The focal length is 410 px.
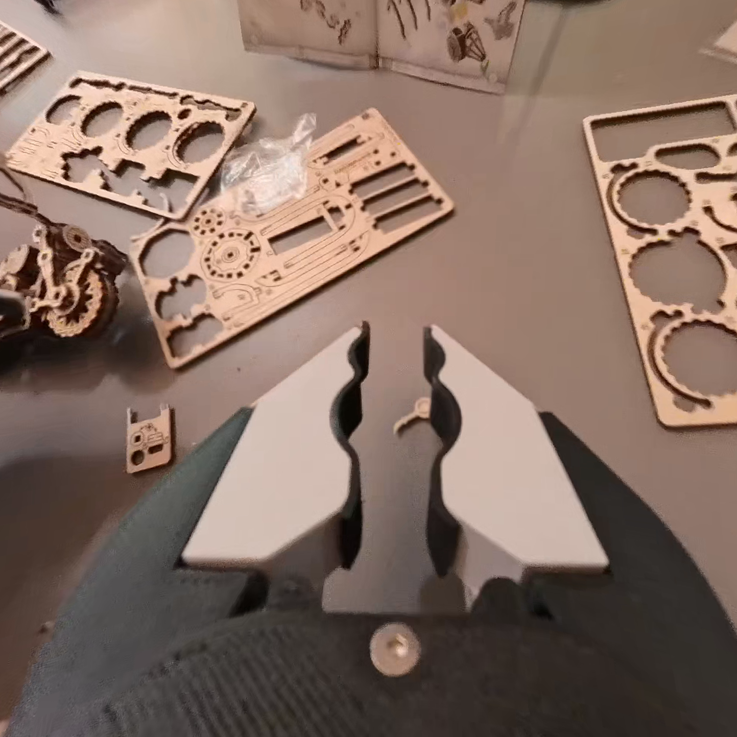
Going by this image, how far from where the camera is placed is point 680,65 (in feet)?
0.69

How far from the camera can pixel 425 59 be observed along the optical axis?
0.786 feet

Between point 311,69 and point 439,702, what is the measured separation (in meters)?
0.33

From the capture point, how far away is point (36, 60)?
33.4cm

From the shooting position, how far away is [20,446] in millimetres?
222

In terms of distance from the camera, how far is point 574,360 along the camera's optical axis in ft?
0.57

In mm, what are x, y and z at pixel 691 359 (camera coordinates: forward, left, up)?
(162, -135, 3)

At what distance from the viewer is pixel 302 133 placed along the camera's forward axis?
25.3 cm

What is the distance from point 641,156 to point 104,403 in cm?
30.0

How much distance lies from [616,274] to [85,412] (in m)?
0.27

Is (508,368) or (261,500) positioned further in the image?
(508,368)

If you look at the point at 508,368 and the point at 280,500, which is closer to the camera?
the point at 280,500

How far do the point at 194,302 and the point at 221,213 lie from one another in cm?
5.7

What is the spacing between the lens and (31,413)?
0.23 meters

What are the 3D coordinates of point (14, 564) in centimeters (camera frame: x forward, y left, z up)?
(20.0, 16.0, -8.9)

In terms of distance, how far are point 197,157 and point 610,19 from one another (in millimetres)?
262

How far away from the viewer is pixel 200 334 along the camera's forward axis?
221 mm

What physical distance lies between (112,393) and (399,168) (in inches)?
7.60

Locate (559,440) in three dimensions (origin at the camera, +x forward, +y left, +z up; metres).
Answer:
(0.083, -0.040, -0.015)

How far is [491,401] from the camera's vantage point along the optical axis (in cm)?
9.5
